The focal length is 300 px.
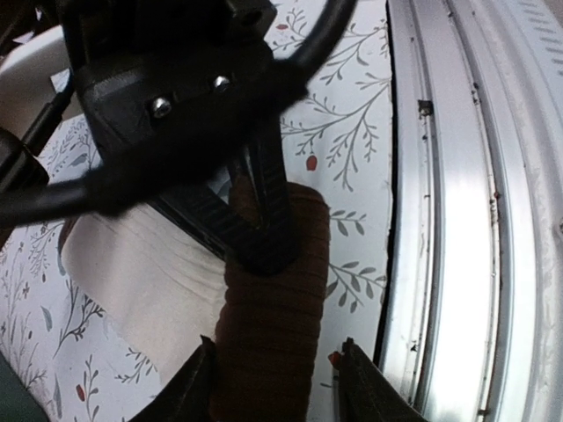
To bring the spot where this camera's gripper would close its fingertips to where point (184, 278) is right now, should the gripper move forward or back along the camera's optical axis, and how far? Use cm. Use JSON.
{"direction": "forward", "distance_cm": 4.2}

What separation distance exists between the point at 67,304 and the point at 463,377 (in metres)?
0.223

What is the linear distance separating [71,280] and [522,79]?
30.0cm

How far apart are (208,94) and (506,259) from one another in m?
0.122

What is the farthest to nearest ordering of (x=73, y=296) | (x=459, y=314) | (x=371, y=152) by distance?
(x=73, y=296) > (x=371, y=152) > (x=459, y=314)

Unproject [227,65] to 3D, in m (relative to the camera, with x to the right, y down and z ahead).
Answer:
(-0.017, -0.046, 0.089)

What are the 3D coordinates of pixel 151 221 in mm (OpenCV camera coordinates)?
(-68, 8, 151)

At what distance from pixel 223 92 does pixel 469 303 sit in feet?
0.368

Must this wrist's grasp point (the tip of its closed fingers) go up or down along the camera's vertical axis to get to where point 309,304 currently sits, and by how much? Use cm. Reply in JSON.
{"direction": "up", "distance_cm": 1.9}

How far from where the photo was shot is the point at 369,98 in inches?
5.63

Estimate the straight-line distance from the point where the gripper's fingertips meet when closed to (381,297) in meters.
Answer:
0.043

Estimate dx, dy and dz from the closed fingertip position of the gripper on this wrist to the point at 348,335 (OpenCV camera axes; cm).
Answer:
(2.6, -0.4, 0.9)

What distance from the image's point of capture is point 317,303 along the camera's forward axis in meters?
0.097

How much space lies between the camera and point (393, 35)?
0.157 meters

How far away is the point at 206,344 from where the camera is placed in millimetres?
88

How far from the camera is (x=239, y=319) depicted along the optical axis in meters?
0.090

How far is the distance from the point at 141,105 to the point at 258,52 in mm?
45

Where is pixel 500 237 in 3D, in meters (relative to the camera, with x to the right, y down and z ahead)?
(0.088, 0.012, 0.096)

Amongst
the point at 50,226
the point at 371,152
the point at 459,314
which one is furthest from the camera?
the point at 50,226

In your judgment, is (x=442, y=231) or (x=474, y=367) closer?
(x=474, y=367)

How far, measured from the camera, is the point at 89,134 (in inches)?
9.22

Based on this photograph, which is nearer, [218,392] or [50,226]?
[218,392]

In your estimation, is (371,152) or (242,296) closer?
(242,296)

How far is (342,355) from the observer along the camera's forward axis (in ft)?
0.311

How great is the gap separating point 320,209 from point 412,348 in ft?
0.204

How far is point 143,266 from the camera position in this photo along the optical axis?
14.5 centimetres

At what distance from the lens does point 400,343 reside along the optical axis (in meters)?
0.095
